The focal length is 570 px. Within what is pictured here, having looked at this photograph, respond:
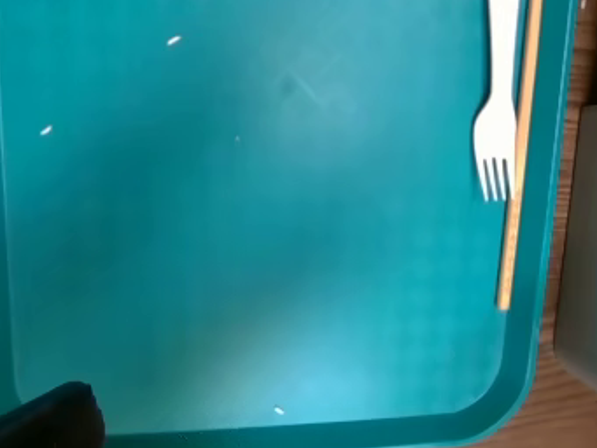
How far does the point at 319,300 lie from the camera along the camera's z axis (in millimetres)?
321

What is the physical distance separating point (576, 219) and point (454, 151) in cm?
8.8

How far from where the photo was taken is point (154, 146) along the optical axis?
0.296 meters

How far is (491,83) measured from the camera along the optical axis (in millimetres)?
300

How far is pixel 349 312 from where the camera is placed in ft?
1.064

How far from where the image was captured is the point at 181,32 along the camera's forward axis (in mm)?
286

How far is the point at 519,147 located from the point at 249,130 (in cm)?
15.0

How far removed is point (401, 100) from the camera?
30.2 centimetres

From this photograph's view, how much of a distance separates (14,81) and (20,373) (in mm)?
148

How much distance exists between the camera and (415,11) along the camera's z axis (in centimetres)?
29.3

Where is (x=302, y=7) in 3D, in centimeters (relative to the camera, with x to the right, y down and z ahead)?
(0.2, -11.0, 28.8)

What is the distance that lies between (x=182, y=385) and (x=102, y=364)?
43 millimetres

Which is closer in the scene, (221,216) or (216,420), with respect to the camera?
(221,216)

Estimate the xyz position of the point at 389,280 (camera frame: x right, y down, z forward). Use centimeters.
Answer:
(5.3, 3.2, 32.3)

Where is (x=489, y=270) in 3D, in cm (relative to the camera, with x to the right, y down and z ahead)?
(11.3, 2.7, 32.6)

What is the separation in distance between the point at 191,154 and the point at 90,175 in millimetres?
50

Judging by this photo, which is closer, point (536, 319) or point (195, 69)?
point (195, 69)

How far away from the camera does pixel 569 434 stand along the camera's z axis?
1.189 feet

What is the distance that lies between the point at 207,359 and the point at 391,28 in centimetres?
20.4

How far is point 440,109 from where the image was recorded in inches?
11.98
